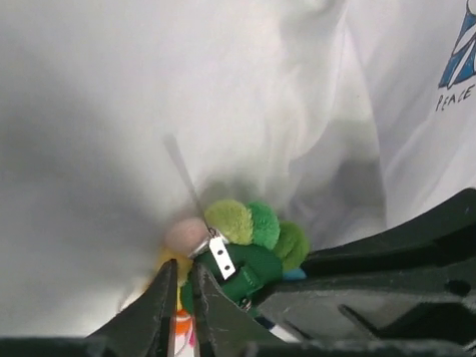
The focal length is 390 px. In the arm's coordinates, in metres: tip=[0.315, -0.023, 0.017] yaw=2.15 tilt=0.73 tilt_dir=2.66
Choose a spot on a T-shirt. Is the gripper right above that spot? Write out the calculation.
T-shirt: at (337, 102)
Going straight down, the gripper lands at: (182, 270)
Offset right in the image ≈ 0.091 m
Offset up in the image ≈ 0.048 m
Image right, in the arm's axes = (cos(yaw), sin(yaw)) = (cos(2.15), sin(2.15)) = (-0.547, 0.837)
Image up, in the arm's axes = (-sin(yaw), cos(yaw)) = (-0.837, -0.547)
Move = offset right × image right + offset up × image up = 0.091 × (-0.547, 0.837) + 0.048 × (-0.837, -0.547) = (-0.090, 0.050) m
Target = tip + move = (0.315, -0.023) + (-0.090, 0.050) = (0.225, 0.027) m
Distance to move = √((-0.090)² + 0.050²) = 0.103 m
Lined up (within 0.02 m)? 0.103 ≥ 0.02, so no
